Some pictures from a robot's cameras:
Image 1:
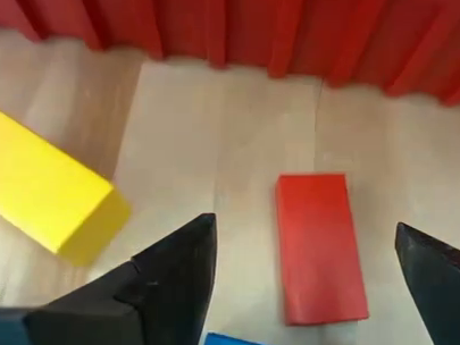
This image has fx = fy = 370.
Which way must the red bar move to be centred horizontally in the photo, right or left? Left
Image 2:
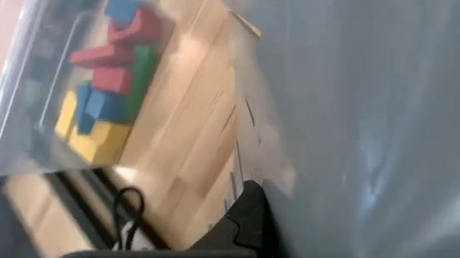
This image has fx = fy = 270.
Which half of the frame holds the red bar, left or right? Left
